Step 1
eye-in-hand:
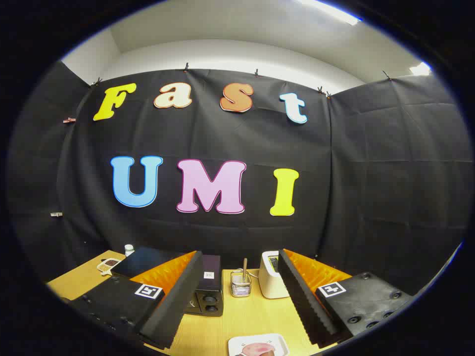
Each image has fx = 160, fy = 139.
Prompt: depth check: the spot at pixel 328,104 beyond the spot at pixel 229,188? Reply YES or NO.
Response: YES

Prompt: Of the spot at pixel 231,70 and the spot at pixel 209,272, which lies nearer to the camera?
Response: the spot at pixel 209,272

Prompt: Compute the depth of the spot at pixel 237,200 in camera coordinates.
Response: approximately 86.7 centimeters

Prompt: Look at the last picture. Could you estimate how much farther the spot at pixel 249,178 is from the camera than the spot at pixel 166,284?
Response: approximately 81.1 centimeters

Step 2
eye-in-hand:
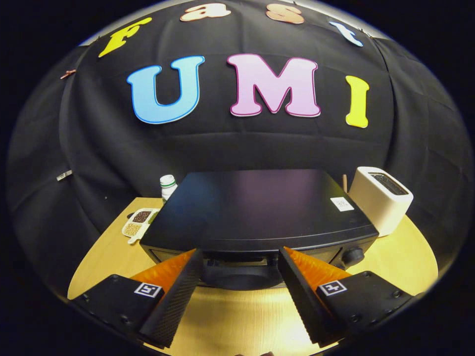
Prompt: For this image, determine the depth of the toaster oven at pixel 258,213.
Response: approximately 22.4 centimeters

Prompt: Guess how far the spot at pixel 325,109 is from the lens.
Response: approximately 56.4 centimeters

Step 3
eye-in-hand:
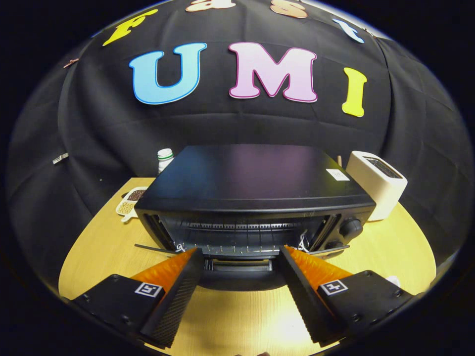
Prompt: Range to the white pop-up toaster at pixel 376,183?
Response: approximately 32.0 centimeters

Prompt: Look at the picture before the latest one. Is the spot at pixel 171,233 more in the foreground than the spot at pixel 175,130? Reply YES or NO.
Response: YES

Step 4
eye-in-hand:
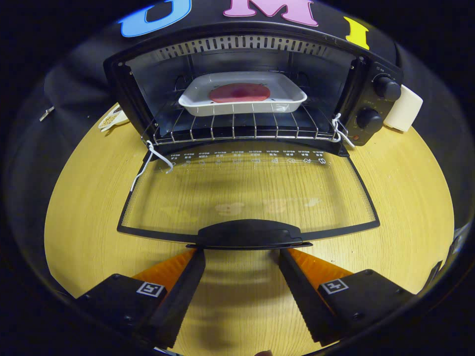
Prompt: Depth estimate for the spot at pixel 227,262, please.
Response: approximately 13.9 centimeters

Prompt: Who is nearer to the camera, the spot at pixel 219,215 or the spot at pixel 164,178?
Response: the spot at pixel 219,215

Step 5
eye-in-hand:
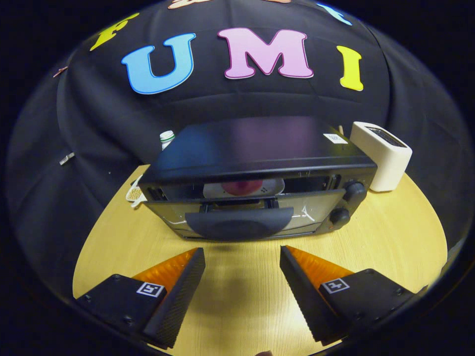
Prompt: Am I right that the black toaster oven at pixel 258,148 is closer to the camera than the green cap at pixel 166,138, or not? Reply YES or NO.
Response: YES

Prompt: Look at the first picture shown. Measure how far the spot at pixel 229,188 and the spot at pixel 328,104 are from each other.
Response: approximately 108.9 centimeters

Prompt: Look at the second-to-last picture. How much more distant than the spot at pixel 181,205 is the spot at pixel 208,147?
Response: approximately 4.7 centimeters

